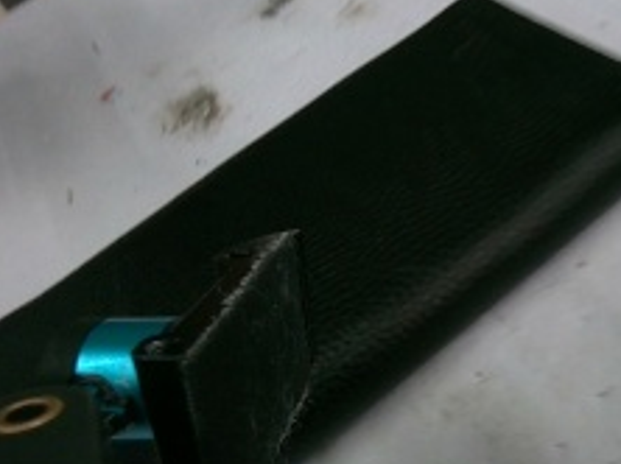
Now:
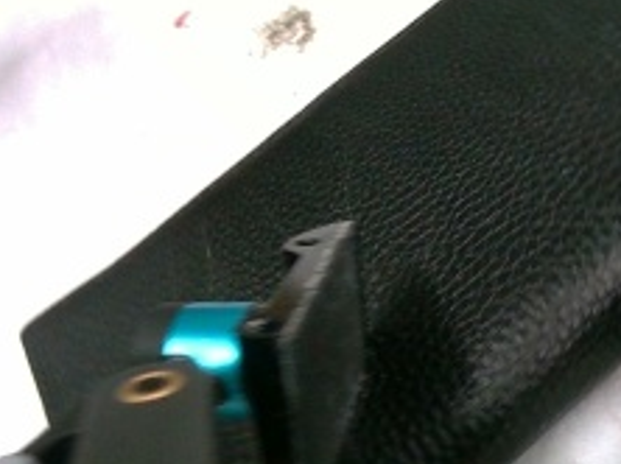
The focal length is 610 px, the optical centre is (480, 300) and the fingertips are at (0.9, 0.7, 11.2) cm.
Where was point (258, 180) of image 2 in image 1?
[170, 227]
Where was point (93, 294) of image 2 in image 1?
[23, 318]
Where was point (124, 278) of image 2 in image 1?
[49, 305]
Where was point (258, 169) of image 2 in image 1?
[171, 217]
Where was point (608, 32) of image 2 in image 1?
[428, 134]
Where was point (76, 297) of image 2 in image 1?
[8, 321]
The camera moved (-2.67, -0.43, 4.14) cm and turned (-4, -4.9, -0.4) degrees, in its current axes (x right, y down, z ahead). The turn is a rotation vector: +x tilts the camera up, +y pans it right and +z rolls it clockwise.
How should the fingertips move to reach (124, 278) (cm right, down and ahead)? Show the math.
In image 1: (49, 305)
Lens distortion: small, but there's too little parallax to triangulate reliably
Estimated depth ≈ 12.9 cm
Right of the camera = (x - centre x) × depth / focal length = (124 - 480) × 12.9 / 610 = -7.5 cm
Down from the camera = (y - centre y) × depth / focal length = (278 - 300) × 12.9 / 610 = -0.5 cm
Offset = (right, down, depth) - fingertips = (-7.5, -0.5, 12.9) - (0.9, 0.7, 11.2) = (-8.4, -1.2, 1.7) cm
Is that point where the fingertips would close? no
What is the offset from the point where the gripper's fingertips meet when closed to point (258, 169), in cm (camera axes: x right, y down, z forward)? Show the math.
In image 1: (171, 217)
Lens distortion: too large to triangulate
Estimated depth ≈ 13.3 cm
Right of the camera = (x - centre x) × depth / focal length = (258 - 480) × 13.3 / 610 = -4.8 cm
Down from the camera = (y - centre y) × depth / focal length = (169 - 300) × 13.3 / 610 = -2.9 cm
Offset = (right, down, depth) - fingertips = (-4.8, -2.9, 13.3) - (0.9, 0.7, 11.2) = (-5.7, -3.6, 2.1) cm
Is that point where the fingertips would close? no
